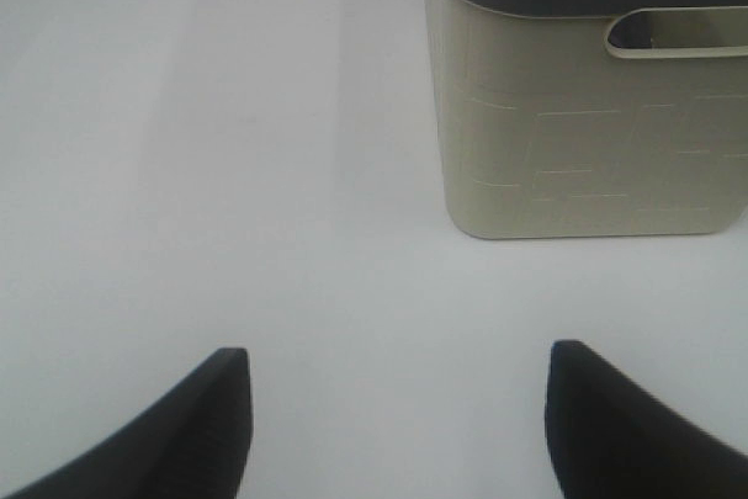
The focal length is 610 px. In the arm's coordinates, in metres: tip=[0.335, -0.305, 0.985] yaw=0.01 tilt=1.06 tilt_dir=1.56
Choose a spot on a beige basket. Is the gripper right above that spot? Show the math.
Beige basket: pixel (604, 115)
Spot straight below the gripper: below the image
Offset right in the image ≈ 0.128 m
Offset up in the image ≈ 0.221 m
Image right, in the arm's axes = (cos(yaw), sin(yaw)) = (cos(0.01), sin(0.01)) = (1.000, 0.010)
Image up, in the arm's axes = (-sin(yaw), cos(yaw)) = (-0.010, 1.000)
Move = offset right × image right + offset up × image up = 0.128 × (1.000, 0.010) + 0.221 × (-0.010, 1.000) = (0.126, 0.222) m
Target = tip + move = (0.335, -0.305) + (0.126, 0.222) = (0.461, -0.083) m
Distance to move = √(0.126² + 0.222²) = 0.255 m
Lined up (within 0.02 m)? 0.255 ≥ 0.02, so no
